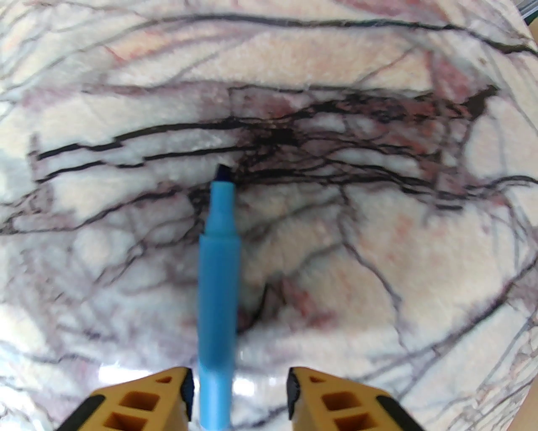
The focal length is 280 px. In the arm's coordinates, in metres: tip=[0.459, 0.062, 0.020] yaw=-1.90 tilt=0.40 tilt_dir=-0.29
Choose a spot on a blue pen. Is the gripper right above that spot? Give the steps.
Blue pen: pixel (219, 265)
Spot straight below the gripper: (248, 331)
Gap right in the image ≈ -0.010 m
Gap up in the image ≈ 0.032 m
Image right, in the arm's axes = (cos(yaw), sin(yaw)) = (cos(-1.90), sin(-1.90)) = (-0.323, -0.946)
Image up, in the arm's axes = (-sin(yaw), cos(yaw)) = (0.946, -0.323)
Move = gap right × image right + gap up × image up = -0.010 × (-0.323, -0.946) + 0.032 × (0.946, -0.323) = (0.034, -0.001) m
New position = tip + move = (0.459, 0.062) + (0.034, -0.001) = (0.493, 0.061) m
Length of the move = √(0.034² + (-0.001)²) = 0.034 m
Lined up (within 0.02 m)? 0.034 ≥ 0.02, so no
